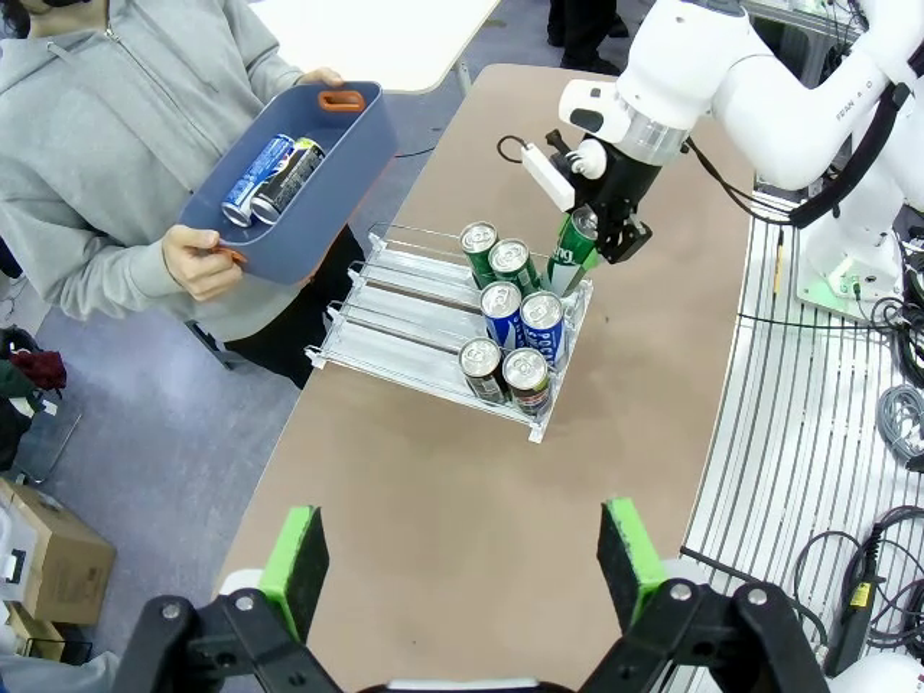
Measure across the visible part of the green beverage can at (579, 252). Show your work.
Actual span ≈ 5.2 cm
Edge pixels: (558, 244), (597, 260)
Span in the image = √((597 - 558)² + (260 - 244)²) = 42 px
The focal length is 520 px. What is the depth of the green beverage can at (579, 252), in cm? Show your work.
Distance from the camera = focal length · actual span / span in the image = 520 · 5.2 / 42 = 64.4 cm
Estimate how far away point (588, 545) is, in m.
0.613
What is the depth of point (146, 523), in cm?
172.9
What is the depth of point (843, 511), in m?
0.650
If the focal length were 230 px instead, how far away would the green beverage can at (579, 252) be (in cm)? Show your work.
Distance from the camera = focal length · actual span / span in the image = 230 · 5.2 / 42 = 28.5 cm
